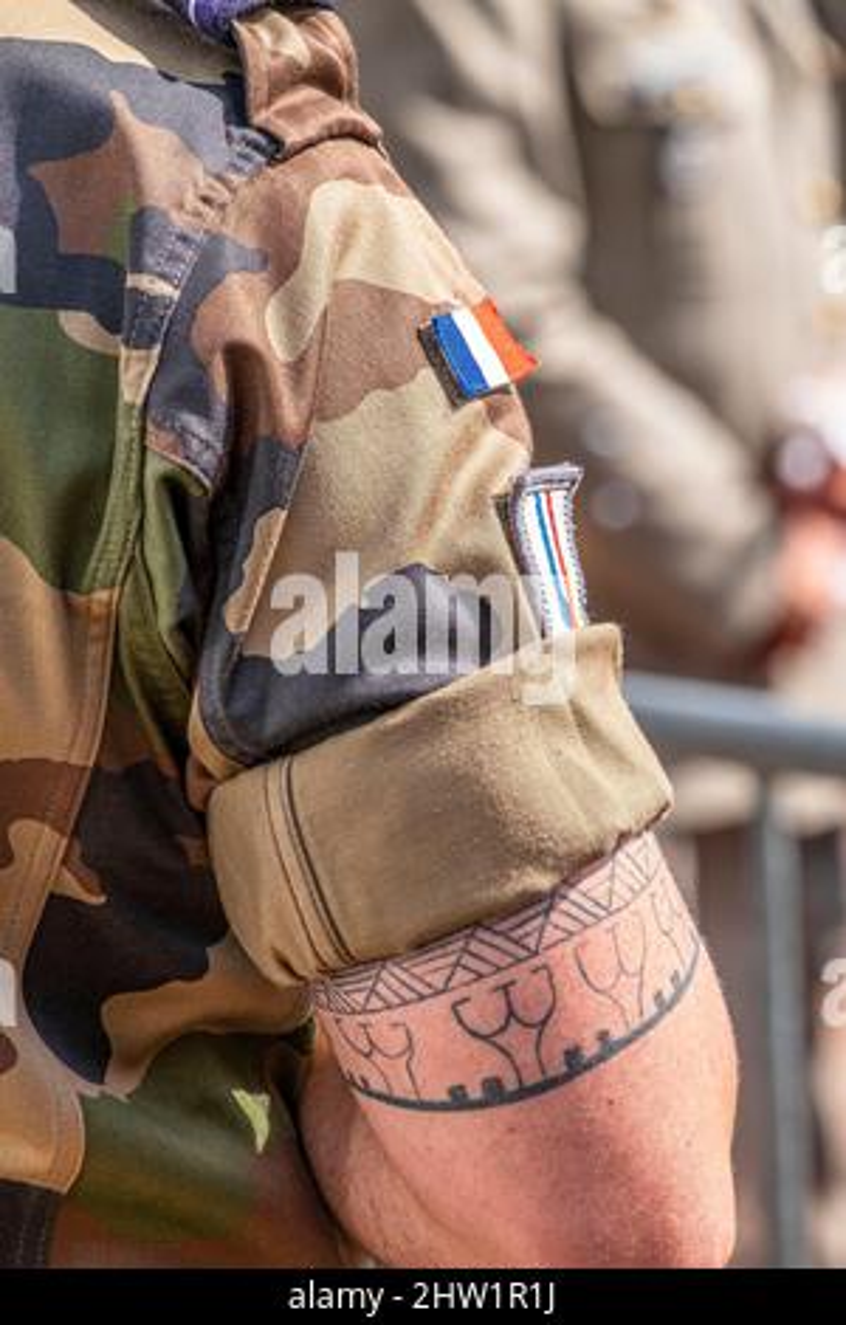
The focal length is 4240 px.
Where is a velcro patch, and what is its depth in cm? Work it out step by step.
Location: (551, 545)
Edges: (540, 469), (562, 632)
Apparent size = √((562 - 540)² + (632 - 469)²) = 164 px
Actual size ≈ 5.3 cm
Distance from the camera = focal length × actual size / apparent size = 4240 × 5.3 / 164 = 137.0 cm
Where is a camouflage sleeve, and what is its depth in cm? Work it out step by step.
Location: (390, 599)
Edges: (339, 142), (430, 937)
Apparent size = √((430 - 339)² + (937 - 142)²) = 800 px
Actual size ≈ 25.1 cm
Distance from the camera = focal length × actual size / apparent size = 4240 × 25.1 / 800 = 133.0 cm
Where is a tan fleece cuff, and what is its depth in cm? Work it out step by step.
Location: (435, 813)
Edges: (227, 909), (633, 723)
Apparent size = √((633 - 227)² + (909 - 723)²) = 447 px
Actual size ≈ 14.0 cm
Distance from the camera = focal length × actual size / apparent size = 4240 × 14.0 / 447 = 132.8 cm
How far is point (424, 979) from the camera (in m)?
1.334
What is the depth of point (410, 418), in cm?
133.9
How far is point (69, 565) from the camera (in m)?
1.334
